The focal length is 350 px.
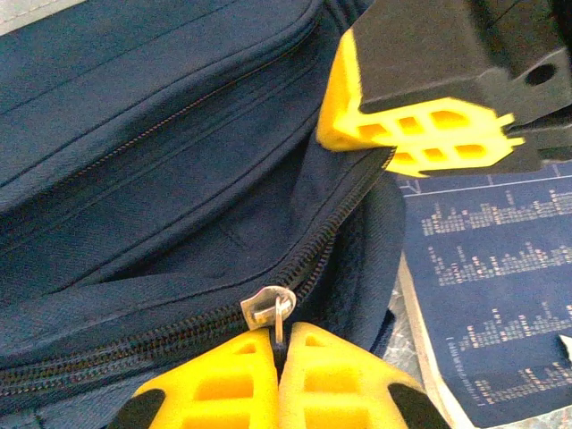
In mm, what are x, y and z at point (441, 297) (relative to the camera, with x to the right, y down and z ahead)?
(84, 43, 185)

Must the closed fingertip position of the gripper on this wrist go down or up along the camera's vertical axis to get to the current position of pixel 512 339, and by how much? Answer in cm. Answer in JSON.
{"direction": "down", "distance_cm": 3.0}

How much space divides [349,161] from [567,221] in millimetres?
173

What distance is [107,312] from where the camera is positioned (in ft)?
0.358

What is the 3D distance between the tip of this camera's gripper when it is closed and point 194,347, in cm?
3.0

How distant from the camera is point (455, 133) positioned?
0.100 meters

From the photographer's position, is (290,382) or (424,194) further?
(424,194)

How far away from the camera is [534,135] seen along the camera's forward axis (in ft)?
0.304

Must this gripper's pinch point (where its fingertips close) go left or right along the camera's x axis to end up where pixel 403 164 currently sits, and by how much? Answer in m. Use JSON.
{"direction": "right", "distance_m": 0.043}

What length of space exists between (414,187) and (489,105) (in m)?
0.120

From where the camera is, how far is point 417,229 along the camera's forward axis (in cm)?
19.5

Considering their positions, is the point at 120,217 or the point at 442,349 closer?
the point at 120,217

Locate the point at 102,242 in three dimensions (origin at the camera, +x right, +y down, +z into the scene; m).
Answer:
(-0.072, 0.011, 0.140)

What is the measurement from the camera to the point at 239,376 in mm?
72

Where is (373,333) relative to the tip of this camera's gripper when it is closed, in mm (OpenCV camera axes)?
(31, 6, 28)

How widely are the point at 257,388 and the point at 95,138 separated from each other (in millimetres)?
111

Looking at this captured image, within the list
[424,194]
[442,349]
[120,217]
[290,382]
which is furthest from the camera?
[424,194]

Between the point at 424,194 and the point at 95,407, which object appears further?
the point at 424,194

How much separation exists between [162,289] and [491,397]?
159 mm

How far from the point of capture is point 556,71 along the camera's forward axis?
0.248ft

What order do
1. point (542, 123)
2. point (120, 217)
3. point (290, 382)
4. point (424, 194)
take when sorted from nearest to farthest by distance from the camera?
point (290, 382)
point (542, 123)
point (120, 217)
point (424, 194)

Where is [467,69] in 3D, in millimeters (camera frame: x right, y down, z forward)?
(42, -33, 79)

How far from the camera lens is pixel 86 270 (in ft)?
0.449

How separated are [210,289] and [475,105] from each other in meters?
0.093

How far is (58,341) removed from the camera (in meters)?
0.103

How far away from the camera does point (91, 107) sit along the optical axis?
0.133m
